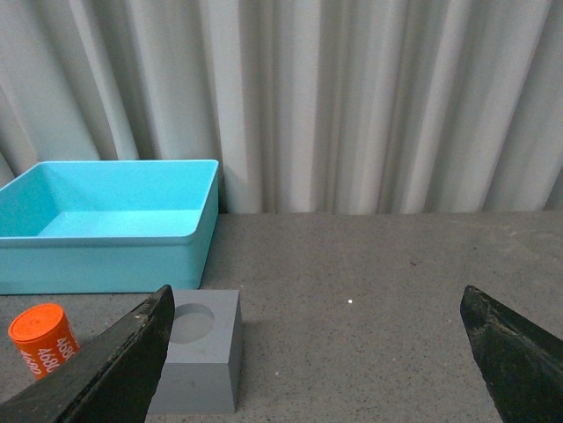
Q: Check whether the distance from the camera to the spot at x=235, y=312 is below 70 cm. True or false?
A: true
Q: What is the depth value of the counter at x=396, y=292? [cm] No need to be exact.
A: 48 cm
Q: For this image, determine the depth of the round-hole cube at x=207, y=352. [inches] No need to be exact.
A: 12 in
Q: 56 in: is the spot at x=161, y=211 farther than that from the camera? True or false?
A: false
